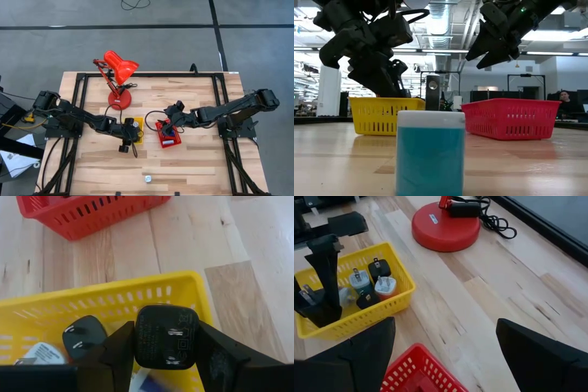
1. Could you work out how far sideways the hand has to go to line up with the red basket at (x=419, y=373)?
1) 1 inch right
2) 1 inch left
2
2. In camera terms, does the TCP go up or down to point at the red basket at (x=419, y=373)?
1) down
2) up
1
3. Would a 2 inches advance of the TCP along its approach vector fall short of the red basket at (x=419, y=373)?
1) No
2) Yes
2
